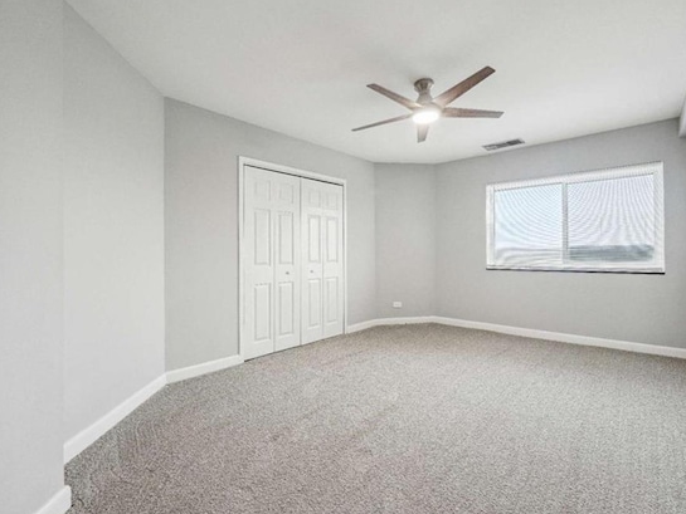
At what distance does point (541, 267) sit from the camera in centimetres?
507

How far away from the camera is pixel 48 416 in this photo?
1.69m

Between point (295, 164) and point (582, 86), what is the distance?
3119mm

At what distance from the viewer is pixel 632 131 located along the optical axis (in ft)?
14.1

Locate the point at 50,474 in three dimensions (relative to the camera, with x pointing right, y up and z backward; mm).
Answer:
(-1331, -992, -1692)

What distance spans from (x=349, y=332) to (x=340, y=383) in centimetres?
211

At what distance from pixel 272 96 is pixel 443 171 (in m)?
3.46

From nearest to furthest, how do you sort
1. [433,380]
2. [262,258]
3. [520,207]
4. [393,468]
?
[393,468], [433,380], [262,258], [520,207]

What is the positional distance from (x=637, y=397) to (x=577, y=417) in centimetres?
79

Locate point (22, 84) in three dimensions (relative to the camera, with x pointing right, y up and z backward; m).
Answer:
(-1.35, 0.73, -1.55)

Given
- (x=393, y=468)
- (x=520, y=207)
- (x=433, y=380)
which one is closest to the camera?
(x=393, y=468)

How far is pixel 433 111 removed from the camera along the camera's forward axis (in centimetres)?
305

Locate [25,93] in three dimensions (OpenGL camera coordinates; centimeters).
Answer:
(-135, 70, -157)

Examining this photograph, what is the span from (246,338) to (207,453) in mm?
1956

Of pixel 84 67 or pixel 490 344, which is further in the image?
pixel 490 344

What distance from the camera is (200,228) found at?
372 centimetres

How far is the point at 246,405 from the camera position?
2.91 meters

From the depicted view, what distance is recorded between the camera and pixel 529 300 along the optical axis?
5.13 m

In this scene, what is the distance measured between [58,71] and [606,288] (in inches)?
217

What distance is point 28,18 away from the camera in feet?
5.27

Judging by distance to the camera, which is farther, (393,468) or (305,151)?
(305,151)

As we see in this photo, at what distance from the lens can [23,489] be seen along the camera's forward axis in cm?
154
